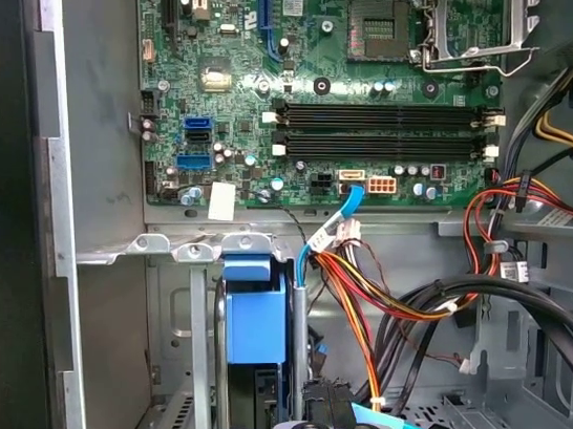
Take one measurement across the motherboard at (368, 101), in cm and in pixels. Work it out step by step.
Actual size ≈ 24.5 cm
Endpoints: (142, 101), (499, 101)
Size in the image = 499 − 142 = 357 px
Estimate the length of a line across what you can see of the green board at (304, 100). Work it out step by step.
Actual size ≈ 23.6 cm
Endpoints: (158, 100), (499, 100)
Size in the image = 499 − 158 = 341 px
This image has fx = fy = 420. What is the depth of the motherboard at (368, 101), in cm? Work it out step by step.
Distance = focal length × actual size ÷ size in the image = 420 × 24.5 ÷ 357 = 28.8 cm
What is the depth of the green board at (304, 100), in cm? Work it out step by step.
Distance = focal length × actual size ÷ size in the image = 420 × 23.6 ÷ 341 = 29.1 cm
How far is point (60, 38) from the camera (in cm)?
12.9
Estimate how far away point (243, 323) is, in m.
0.15
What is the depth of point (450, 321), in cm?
32.0
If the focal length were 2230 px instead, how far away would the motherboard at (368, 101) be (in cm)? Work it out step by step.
Distance = focal length × actual size ÷ size in the image = 2230 × 24.5 ÷ 357 = 153.0 cm
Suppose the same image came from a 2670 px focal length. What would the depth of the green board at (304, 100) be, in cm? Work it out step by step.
Distance = focal length × actual size ÷ size in the image = 2670 × 23.6 ÷ 341 = 184.8 cm
